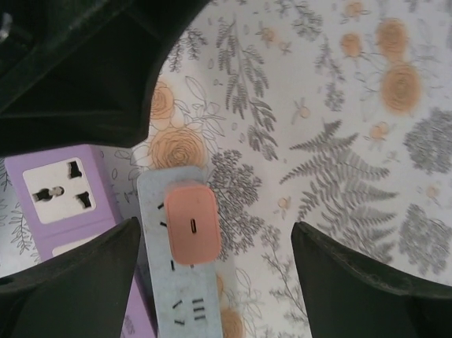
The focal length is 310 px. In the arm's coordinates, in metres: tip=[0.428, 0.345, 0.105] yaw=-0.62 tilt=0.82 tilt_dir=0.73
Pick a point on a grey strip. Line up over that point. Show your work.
Grey strip: at (190, 330)
Going straight down, the gripper lands at: (208, 220)
Gap right in the image ≈ -0.004 m
Gap up in the image ≈ -0.086 m
Image right, in the arm's axes = (cos(yaw), sin(yaw)) = (cos(-0.62), sin(-0.62)) = (0.814, -0.581)
Image up, in the arm's axes = (-sin(yaw), cos(yaw)) = (0.581, 0.814)
Move = gap right × image right + gap up × image up = -0.004 × (0.814, -0.581) + (-0.086) × (0.581, 0.814) = (-0.053, -0.068) m
Goal = tip + move = (0.428, 0.345) + (-0.053, -0.068) = (0.375, 0.277) m
Distance to move = √((-0.053)² + (-0.068)²) = 0.086 m
Lined up before moving (within 0.02 m)? 0.086 ≥ 0.02, so no
